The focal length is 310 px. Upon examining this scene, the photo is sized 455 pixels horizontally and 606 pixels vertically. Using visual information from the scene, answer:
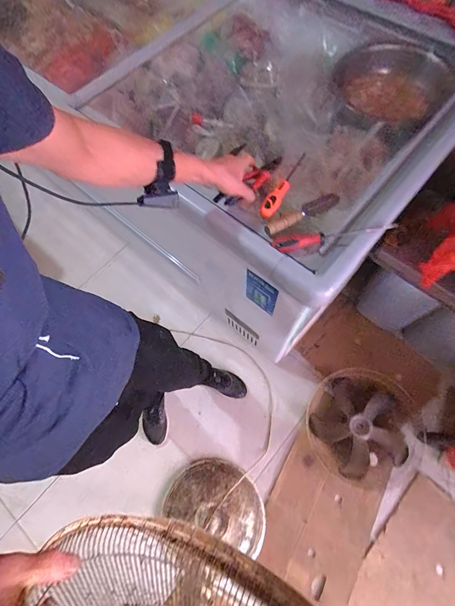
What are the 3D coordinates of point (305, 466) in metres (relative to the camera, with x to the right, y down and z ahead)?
(0.298, 0.624, 1.167)

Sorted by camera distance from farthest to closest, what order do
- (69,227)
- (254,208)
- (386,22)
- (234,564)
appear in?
1. (69,227)
2. (386,22)
3. (254,208)
4. (234,564)

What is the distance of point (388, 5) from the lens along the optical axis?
0.901 m

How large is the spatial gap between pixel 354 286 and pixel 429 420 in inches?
21.68

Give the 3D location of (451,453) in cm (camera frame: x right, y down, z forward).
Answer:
(78.1, 52.5, 106.7)

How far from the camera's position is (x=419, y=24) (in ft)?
3.020

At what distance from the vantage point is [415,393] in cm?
115.5

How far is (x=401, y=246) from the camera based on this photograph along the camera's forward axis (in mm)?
1002

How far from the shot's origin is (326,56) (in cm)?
118.9

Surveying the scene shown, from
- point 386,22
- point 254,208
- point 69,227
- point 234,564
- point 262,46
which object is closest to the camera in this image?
point 234,564

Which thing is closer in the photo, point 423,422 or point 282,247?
point 282,247

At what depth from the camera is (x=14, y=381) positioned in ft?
1.199

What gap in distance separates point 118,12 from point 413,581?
2.428m

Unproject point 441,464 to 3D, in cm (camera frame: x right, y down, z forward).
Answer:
(77.2, 58.2, 110.4)

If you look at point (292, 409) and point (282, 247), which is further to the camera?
point (292, 409)

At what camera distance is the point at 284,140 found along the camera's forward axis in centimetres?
100.9

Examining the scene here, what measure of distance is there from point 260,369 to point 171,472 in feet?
1.728

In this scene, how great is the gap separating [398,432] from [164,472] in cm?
89.2

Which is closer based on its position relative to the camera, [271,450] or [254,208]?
[254,208]

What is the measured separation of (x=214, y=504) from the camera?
1.090m

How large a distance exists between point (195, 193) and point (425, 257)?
29.24 inches

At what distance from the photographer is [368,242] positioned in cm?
61.0

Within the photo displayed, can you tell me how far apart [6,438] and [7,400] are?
0.217ft
